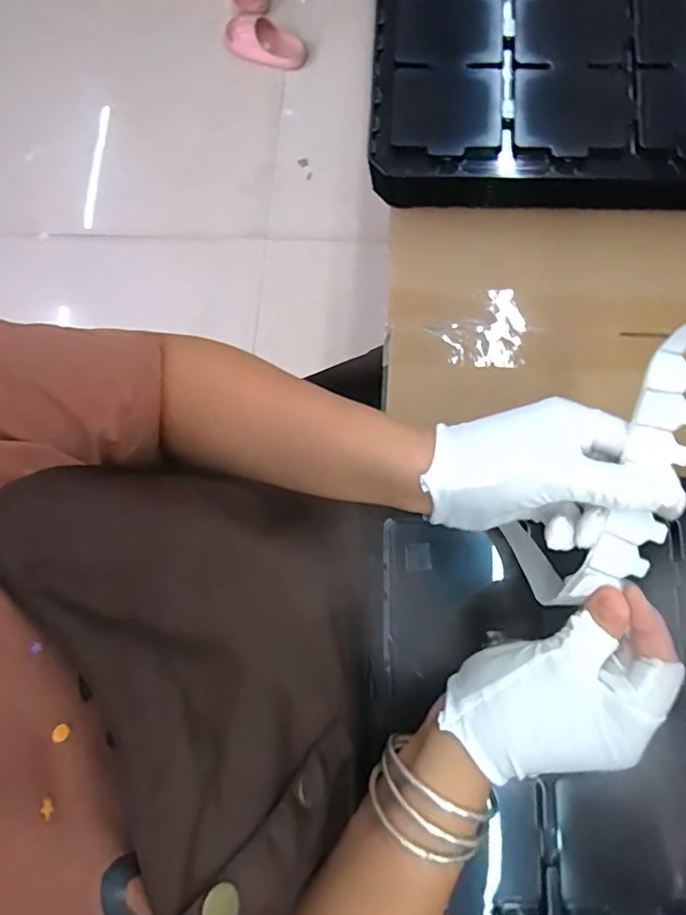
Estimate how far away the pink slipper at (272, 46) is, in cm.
143.7
